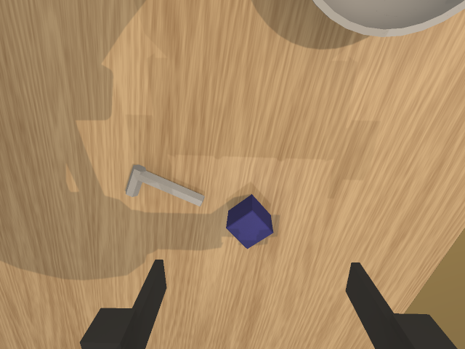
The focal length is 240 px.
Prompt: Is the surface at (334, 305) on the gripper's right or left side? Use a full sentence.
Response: Aligning the TCP with the surface at (334, 305) requires a shift to the right.

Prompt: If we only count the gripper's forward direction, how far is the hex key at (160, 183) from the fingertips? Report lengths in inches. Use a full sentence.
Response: The forward distance from the fingertips along the tool axis to the hex key at (160, 183) is 2.1 inches.

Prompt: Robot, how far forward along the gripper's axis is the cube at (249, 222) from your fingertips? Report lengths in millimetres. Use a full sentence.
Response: The forward distance from the fingertips along the tool axis to the cube at (249, 222) is 37 millimetres.

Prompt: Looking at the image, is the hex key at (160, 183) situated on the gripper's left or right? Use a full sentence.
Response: To bring the tool in line with the hex key at (160, 183), nudge it left.

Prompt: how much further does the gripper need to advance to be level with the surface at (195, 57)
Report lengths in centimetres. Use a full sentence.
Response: The remaining forward travel before the fingers are even with the surface at (195, 57) is 5.5 centimetres.

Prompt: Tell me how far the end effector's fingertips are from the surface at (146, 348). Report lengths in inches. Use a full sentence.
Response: The gap between the jaw tips and the surface at (146, 348) is about 8.5 inches.

